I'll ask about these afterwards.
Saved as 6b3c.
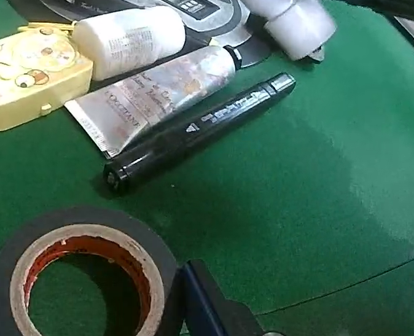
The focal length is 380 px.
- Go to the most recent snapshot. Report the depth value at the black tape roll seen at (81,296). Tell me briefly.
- Somewhere near 12.4 centimetres.
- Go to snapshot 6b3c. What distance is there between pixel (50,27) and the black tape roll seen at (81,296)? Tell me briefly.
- Best guess: 13.6 centimetres.
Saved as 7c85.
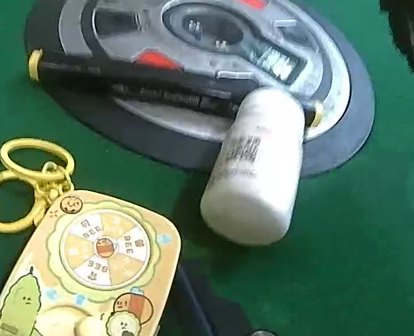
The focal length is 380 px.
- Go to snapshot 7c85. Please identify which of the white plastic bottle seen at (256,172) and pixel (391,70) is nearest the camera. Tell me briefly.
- The white plastic bottle seen at (256,172), I think.
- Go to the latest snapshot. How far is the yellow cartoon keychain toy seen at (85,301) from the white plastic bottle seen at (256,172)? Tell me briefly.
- Looks like 6.8 centimetres.
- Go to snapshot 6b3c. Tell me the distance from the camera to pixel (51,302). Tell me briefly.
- About 11.8 centimetres from the camera.
